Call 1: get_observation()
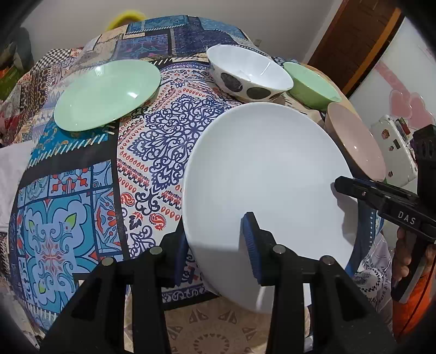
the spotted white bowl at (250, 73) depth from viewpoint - 0.26 meters.
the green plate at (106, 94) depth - 0.20 meters.
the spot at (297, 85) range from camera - 0.25 meters.
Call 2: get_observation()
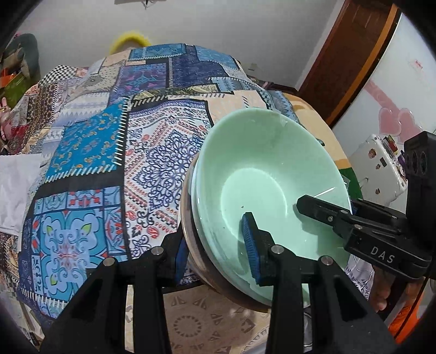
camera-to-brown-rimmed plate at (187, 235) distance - 0.09 meters.
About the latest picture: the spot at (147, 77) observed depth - 0.49 meters.
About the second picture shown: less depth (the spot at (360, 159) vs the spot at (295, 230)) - The spot at (295, 230).
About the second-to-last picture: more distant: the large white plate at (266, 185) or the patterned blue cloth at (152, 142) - The patterned blue cloth.
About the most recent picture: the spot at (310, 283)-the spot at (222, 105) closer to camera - The spot at (310, 283).
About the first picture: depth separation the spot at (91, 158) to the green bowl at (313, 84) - 0.16 meters.
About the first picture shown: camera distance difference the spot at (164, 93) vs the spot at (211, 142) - 0.08 meters.
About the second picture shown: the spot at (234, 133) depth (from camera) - 0.12 meters.
